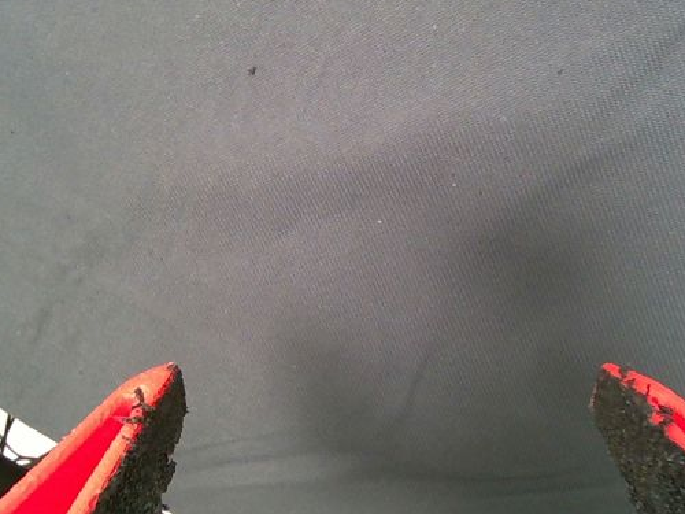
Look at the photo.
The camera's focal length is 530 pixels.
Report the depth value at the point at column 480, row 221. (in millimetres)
148 mm
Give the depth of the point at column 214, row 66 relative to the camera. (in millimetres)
151 mm
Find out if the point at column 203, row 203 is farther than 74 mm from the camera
Yes
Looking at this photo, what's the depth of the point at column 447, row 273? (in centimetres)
15.3 cm
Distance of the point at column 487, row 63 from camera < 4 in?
No
